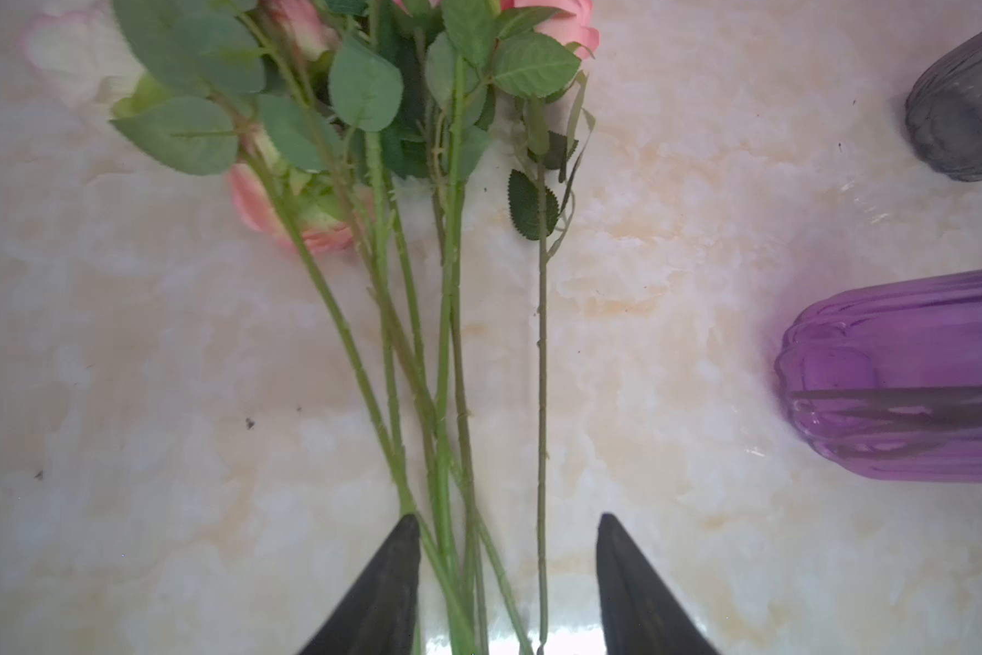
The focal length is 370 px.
Q1. Would a hand coming straight in from the right edge of the frame pass the pink bloom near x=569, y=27's horizontal position before reaching the vase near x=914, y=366's?
A1. no

Q2. If the vase and the pink bloom were packed in a box in reverse order from how the photo shows them, which side would the pink bloom be on, right or left?
A2. right

Q3. Ranking the objects by how close they appear to the image's bottom edge, closest first, does the pink bloom rank above the vase?
A3. no

Q4. Sweeping a ruler's edge top-to-bottom across the picture, which object does it meet first, the vase or the pink bloom?
A4. the pink bloom

